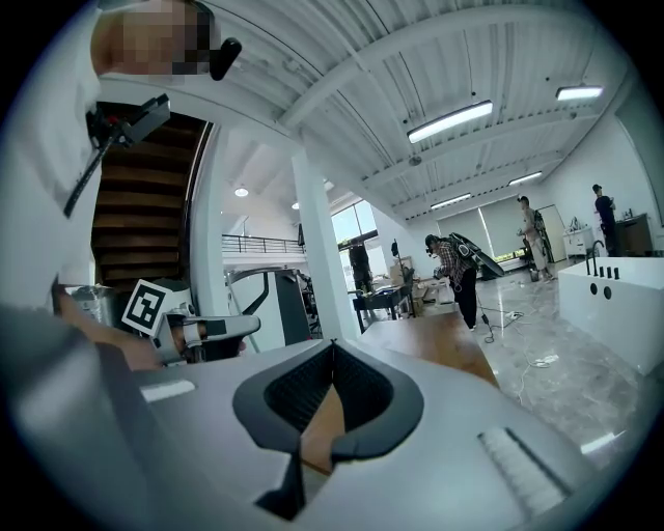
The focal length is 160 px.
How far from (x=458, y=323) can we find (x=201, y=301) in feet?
6.248

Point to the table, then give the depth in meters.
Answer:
(436, 337), 0.614 meters

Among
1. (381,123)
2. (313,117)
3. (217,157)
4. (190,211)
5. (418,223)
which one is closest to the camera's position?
(217,157)

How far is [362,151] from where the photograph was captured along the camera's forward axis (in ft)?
6.812

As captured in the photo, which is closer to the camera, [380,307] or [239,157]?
[380,307]

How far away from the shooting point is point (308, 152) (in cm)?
154.0

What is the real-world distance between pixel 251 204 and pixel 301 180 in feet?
20.311

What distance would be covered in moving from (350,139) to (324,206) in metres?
1.213

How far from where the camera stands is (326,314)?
53.38 inches

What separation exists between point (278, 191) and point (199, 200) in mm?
5401

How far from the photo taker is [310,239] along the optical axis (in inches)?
57.23

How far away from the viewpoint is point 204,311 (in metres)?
1.054

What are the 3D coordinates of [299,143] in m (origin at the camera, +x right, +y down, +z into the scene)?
(-0.381, -1.328, 1.490)

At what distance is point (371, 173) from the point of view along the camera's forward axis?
8.666ft

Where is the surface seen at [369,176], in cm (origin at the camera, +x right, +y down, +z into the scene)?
(68.9, -162.1, 272.1)

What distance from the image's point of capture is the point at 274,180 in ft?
17.497

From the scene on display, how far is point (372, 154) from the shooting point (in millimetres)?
2142

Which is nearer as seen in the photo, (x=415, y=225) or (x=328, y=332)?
(x=328, y=332)
